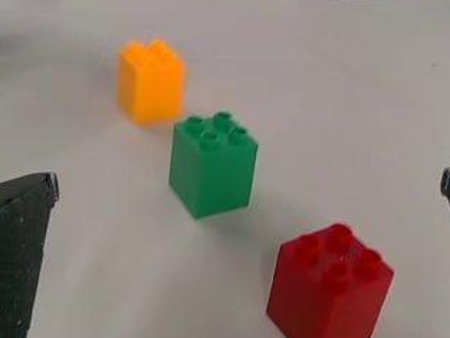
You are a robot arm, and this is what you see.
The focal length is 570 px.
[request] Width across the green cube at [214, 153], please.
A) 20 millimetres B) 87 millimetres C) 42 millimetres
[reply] C)
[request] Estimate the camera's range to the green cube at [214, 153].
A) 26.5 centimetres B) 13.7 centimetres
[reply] A)
